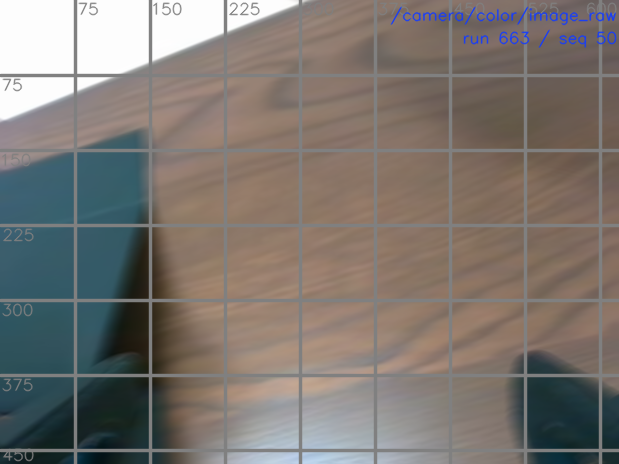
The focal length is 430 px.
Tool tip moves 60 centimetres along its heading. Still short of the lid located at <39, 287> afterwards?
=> No.
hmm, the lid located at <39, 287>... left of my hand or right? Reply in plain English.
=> That's left.
